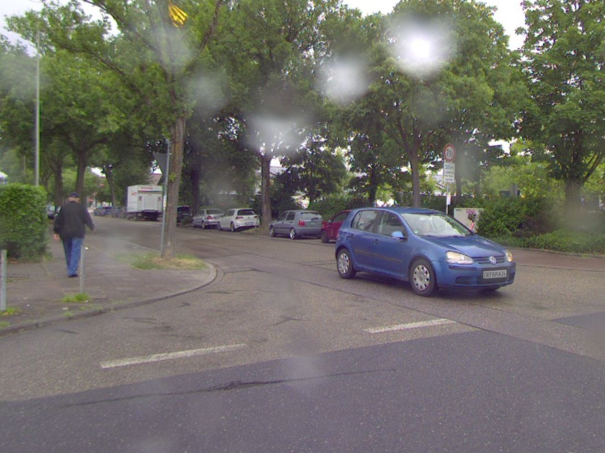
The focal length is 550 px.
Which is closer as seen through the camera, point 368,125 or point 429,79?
point 429,79

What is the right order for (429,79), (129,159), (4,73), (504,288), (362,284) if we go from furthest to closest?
(129,159) > (4,73) > (429,79) > (362,284) > (504,288)

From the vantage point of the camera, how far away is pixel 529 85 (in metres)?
18.9

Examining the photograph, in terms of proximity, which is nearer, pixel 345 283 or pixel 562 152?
pixel 345 283

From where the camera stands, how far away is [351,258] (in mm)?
11343

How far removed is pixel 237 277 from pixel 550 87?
1632 cm

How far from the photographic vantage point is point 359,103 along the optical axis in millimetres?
17403

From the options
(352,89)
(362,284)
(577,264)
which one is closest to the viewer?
(362,284)

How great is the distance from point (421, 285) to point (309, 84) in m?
22.1

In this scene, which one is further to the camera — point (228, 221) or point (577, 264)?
point (228, 221)

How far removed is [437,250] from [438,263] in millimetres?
200

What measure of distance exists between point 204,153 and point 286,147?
10.3 m

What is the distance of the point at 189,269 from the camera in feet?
41.7

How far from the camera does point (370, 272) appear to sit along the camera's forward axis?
39.0 ft

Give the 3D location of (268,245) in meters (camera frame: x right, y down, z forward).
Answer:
(-1.14, 0.62, 19.22)

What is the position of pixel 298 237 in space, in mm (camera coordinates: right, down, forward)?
(-142, 480, 25485)

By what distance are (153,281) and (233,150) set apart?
32.7 metres

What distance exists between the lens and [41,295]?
8528mm

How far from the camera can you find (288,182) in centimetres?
3825

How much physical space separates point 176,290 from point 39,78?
62.9 ft

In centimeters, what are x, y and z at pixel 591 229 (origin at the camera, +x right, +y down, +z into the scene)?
(1040, 12, 1930)

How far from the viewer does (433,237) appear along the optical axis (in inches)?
369

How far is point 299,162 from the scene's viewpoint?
41.2 meters
